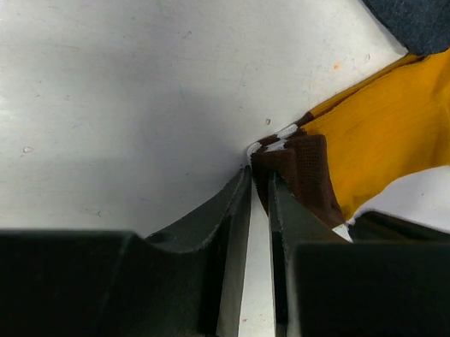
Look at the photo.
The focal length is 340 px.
Is the sock near (438, 109) positioned less than 10 centimetres from the arm's fingertips?
a) No
b) Yes
a
